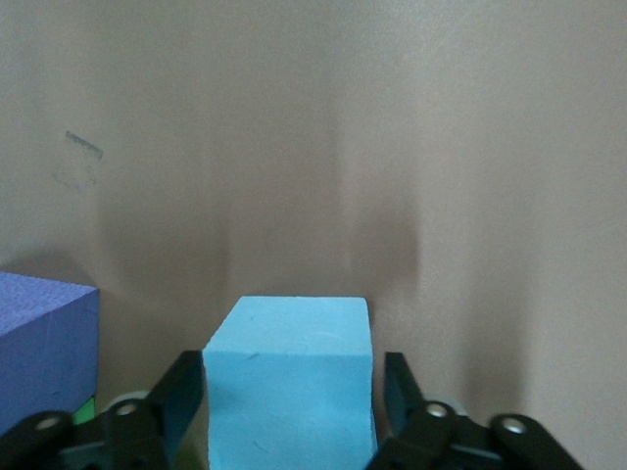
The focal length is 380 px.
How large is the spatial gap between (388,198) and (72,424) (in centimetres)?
14.2

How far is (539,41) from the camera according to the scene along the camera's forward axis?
16.0 cm

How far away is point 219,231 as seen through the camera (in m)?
0.183

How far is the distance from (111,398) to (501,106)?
9.54 inches

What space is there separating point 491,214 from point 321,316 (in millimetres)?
91

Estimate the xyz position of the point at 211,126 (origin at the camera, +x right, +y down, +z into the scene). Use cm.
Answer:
(-4.9, -5.2, 17.5)

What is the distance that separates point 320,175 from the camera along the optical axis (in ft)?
0.576

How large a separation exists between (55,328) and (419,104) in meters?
0.188

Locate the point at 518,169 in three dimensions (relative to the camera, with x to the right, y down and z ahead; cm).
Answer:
(9.1, -3.1, 16.9)

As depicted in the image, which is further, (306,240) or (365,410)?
(306,240)

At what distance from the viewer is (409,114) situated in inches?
6.61

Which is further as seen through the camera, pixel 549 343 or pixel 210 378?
pixel 549 343

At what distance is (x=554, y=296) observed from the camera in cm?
17.9

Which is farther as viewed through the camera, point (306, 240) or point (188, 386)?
point (306, 240)

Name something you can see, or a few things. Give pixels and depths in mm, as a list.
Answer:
- light blue block [291, 377]: 129 mm

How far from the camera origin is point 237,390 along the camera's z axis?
130 mm

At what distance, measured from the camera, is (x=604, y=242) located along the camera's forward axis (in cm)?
17.3

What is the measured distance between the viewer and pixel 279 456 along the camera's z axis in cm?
13.3
